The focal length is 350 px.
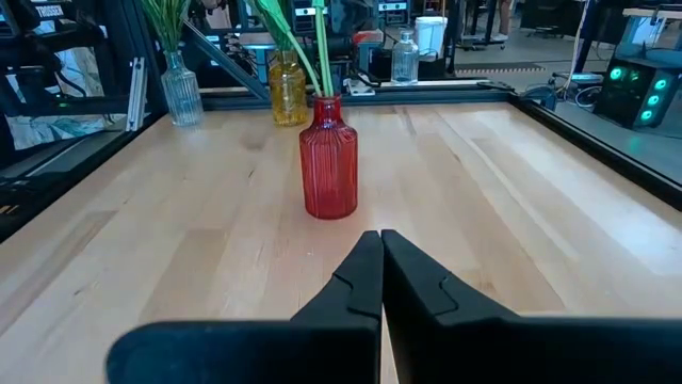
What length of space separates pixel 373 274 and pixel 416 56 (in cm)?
80.9

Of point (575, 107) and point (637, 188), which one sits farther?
point (575, 107)

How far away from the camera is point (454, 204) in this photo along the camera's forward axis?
1.281ft

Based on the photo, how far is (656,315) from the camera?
259mm

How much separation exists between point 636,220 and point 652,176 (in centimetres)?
9.1

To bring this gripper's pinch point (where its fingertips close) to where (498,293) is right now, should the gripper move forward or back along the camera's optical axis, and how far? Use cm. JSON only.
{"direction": "forward", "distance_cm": 17.1}

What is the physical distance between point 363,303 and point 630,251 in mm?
373

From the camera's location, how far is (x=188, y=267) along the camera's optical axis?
0.31m

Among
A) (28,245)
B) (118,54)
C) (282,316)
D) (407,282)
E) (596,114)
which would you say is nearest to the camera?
(407,282)

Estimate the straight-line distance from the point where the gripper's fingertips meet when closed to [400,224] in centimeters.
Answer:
25.7

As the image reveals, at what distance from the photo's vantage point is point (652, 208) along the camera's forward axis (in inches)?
14.86

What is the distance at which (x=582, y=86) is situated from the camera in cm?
347.5

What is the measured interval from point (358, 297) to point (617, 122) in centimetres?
386.6

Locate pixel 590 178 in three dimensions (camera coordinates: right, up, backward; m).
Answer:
(0.320, 0.013, -0.436)

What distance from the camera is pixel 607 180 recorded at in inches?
16.95

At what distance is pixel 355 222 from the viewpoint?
14.32 inches

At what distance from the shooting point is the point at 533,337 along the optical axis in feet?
0.11

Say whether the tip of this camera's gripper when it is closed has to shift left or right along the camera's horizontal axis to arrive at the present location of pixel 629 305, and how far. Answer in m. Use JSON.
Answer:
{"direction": "right", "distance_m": 0.216}

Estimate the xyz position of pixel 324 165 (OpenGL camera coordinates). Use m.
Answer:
(-0.015, 0.023, -0.342)

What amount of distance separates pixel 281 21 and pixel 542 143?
0.44 meters

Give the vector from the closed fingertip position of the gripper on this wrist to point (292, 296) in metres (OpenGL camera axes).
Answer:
(-0.049, -0.068, -0.172)

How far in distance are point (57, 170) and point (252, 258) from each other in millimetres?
355

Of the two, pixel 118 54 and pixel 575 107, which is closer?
pixel 118 54

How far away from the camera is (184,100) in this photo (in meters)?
0.62

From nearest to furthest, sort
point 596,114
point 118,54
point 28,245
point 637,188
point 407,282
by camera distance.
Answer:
1. point 407,282
2. point 28,245
3. point 637,188
4. point 118,54
5. point 596,114

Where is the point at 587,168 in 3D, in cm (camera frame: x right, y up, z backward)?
(33.4, 2.8, -46.2)

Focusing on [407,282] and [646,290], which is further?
[646,290]
